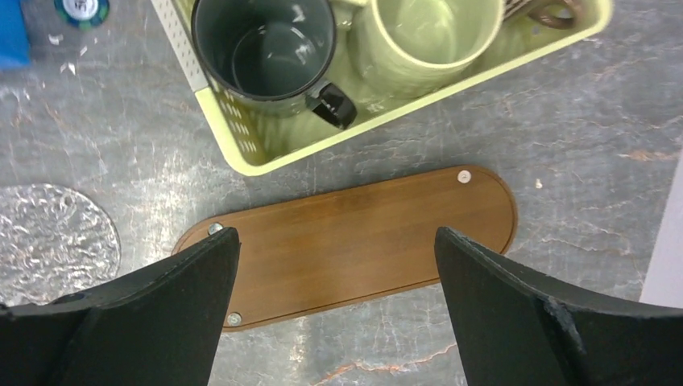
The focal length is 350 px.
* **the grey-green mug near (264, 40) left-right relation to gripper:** left
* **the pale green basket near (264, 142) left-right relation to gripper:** left
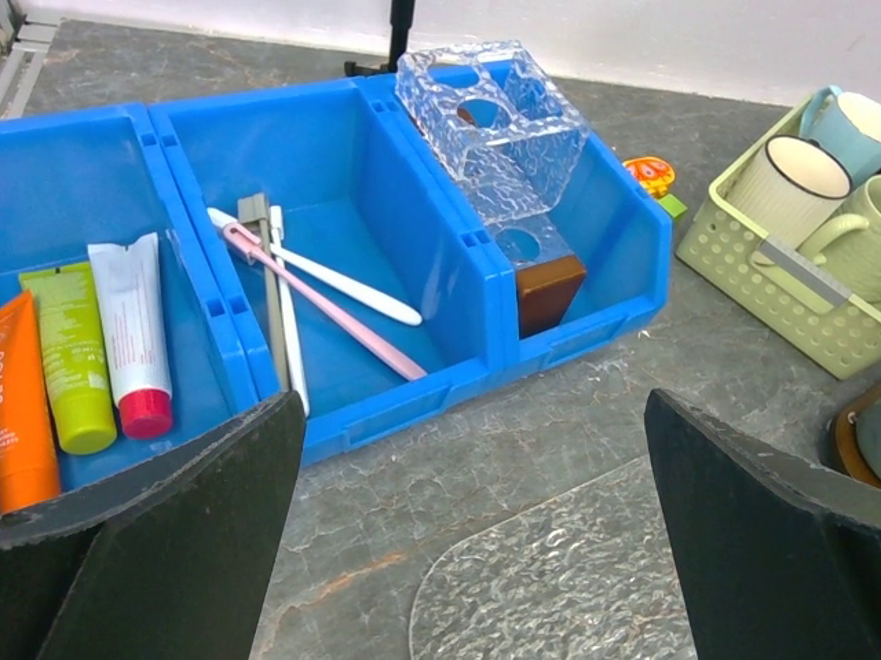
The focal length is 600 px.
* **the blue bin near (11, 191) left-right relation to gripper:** left
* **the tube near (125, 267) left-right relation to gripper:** left
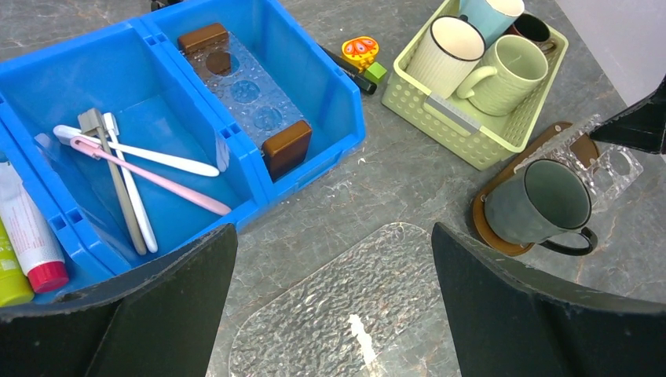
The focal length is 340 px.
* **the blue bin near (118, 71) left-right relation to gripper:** left
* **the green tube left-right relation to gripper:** left
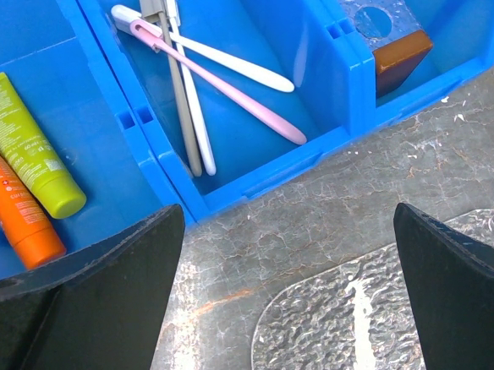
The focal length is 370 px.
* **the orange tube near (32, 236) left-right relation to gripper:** left
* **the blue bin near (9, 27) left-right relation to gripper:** left
